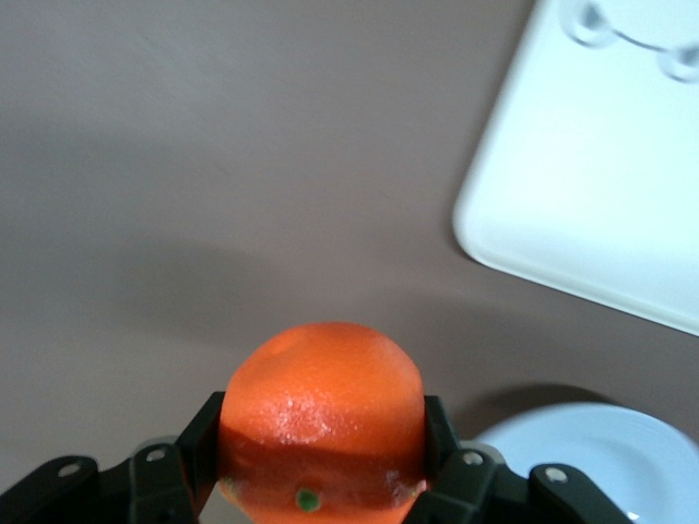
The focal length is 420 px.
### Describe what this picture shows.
A black gripper holds an orange above a grey surface, with a round white dish and a white slab with a rounded corner nearby.

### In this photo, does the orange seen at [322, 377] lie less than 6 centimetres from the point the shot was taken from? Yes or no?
No

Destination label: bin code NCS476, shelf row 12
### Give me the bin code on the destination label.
The bin code is NCS476.

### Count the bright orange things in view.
There is one bright orange thing.

